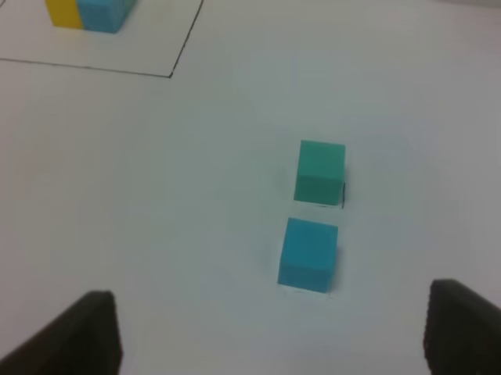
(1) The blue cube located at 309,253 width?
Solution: Something like 0.041 m.
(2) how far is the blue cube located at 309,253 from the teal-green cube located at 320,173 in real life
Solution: I'd say 0.081 m.
